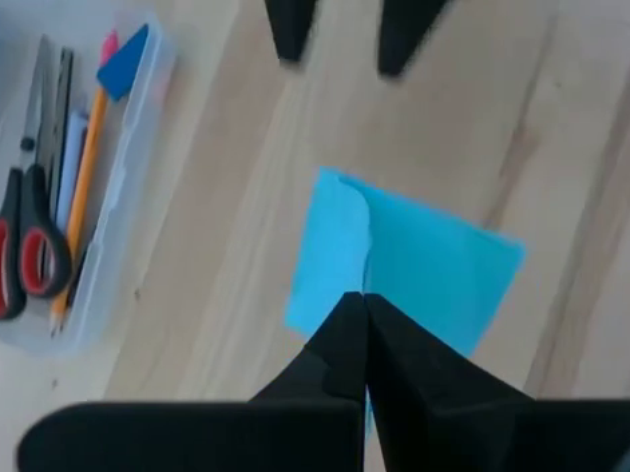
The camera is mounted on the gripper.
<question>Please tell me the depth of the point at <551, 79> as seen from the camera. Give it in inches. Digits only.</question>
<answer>9.4</answer>
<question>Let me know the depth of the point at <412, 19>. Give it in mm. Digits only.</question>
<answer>144</answer>
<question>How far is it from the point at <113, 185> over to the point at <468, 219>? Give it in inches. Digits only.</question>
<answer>8.0</answer>
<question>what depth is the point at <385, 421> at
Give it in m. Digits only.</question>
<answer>0.081</answer>
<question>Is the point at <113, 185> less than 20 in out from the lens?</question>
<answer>yes</answer>
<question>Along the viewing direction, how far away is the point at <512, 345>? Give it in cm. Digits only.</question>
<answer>23.1</answer>
